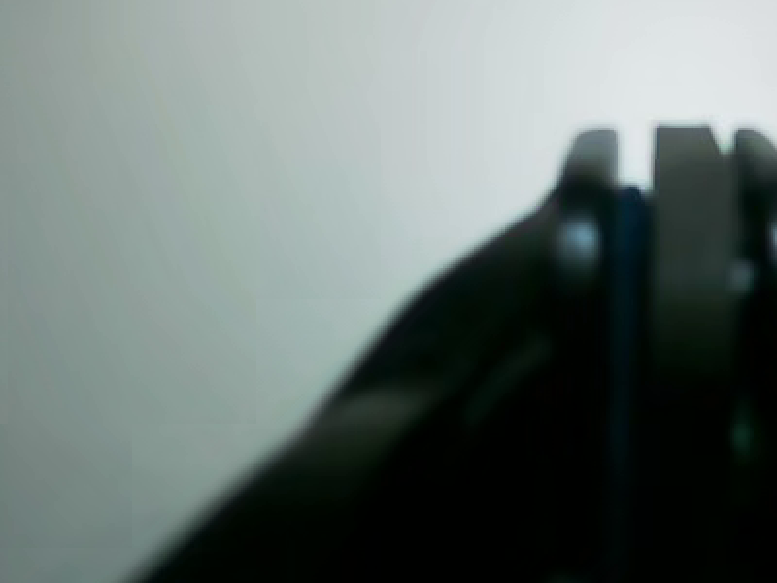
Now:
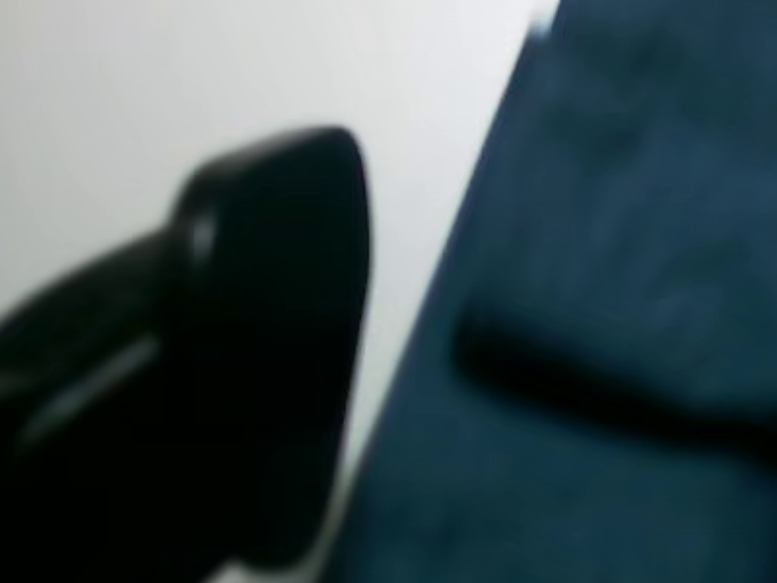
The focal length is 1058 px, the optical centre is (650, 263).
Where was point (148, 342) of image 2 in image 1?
on the gripper
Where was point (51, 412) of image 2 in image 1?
on the gripper
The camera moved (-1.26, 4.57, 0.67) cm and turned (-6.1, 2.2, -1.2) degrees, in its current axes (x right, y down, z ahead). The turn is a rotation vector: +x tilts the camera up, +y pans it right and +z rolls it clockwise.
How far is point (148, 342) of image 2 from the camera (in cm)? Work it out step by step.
In image 1: it moves with the camera, so can't triangulate
Depth by eye ≈ 7.5 cm
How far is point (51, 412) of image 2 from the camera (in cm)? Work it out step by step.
In image 1: it moves with the camera, so can't triangulate
Depth by eye ≈ 6.7 cm
